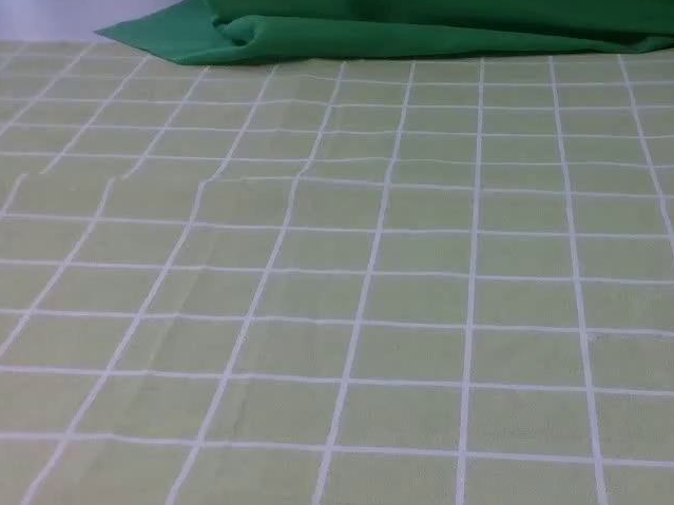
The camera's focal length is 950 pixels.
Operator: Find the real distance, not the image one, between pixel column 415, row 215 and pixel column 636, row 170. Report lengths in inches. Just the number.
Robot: 5.1
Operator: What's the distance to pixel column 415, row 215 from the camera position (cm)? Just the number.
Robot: 49.4
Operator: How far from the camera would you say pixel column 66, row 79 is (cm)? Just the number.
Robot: 69.5
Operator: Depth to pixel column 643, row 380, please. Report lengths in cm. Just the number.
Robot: 36.5
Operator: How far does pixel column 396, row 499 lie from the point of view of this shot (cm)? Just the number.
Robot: 32.5
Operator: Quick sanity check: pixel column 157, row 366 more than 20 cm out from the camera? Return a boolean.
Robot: true
